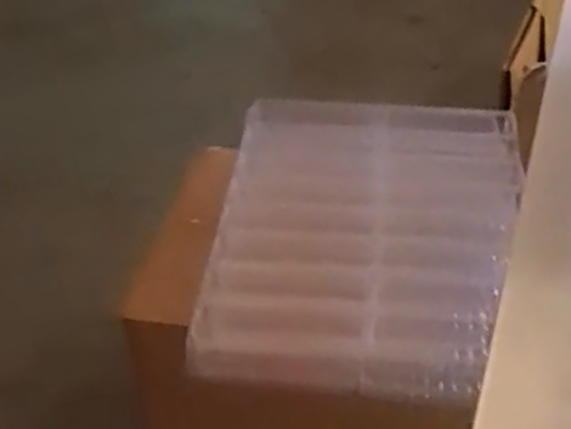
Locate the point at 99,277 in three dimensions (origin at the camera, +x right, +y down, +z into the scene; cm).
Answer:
(-40.6, 14.0, 185.8)

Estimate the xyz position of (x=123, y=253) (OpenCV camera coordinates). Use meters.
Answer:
(-0.349, 0.085, 1.835)

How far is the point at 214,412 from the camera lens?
3.635ft

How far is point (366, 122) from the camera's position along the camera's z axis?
3.313 ft

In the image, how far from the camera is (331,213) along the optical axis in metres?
0.915

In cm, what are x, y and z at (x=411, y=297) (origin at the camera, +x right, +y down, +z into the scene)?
(12.8, 8.4, 83.6)

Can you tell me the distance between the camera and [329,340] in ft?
2.617

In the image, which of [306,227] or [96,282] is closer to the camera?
[306,227]

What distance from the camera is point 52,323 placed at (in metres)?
1.898

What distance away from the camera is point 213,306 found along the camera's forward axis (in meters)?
0.829

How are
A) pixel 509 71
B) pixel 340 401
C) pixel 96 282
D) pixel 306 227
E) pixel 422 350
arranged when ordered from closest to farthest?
pixel 422 350 < pixel 306 227 < pixel 340 401 < pixel 509 71 < pixel 96 282

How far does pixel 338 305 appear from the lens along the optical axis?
832 mm

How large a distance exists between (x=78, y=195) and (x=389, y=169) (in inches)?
40.58

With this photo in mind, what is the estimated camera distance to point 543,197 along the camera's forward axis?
0.664 metres

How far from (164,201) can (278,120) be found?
833mm

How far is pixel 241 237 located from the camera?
905 mm

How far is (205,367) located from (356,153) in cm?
33.0

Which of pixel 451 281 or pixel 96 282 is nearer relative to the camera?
pixel 451 281

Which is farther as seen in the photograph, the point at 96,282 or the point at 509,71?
the point at 96,282

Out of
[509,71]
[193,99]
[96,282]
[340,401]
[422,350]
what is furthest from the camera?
[193,99]

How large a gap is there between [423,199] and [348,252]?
0.389ft

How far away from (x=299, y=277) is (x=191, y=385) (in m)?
0.287

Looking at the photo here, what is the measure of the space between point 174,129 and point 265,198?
1.054 m
